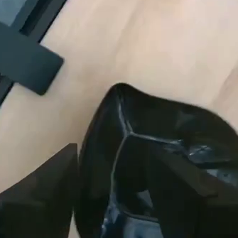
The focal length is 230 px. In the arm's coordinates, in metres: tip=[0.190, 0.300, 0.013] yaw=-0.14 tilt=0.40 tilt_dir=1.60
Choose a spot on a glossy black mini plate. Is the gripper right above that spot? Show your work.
Glossy black mini plate: pixel (177, 137)
Spot straight below the gripper: (113, 152)
Error right in the picture ≈ 0.029 m
Error up in the picture ≈ 0.008 m
Picture right, in the arm's axes = (cos(yaw), sin(yaw)) = (cos(-0.14), sin(-0.14)) = (0.990, -0.140)
Picture up, in the arm's axes = (-sin(yaw), cos(yaw)) = (0.140, 0.990)
Move = error right × picture right + error up × picture up = 0.029 × (0.990, -0.140) + 0.008 × (0.140, 0.990) = (0.030, 0.004) m
Goal = tip + move = (0.190, 0.300) + (0.030, 0.004) = (0.220, 0.304) m
Length of the move = √(0.030² + 0.004²) = 0.030 m
Lined up (within 0.02 m)? 0.030 ≥ 0.02, so no
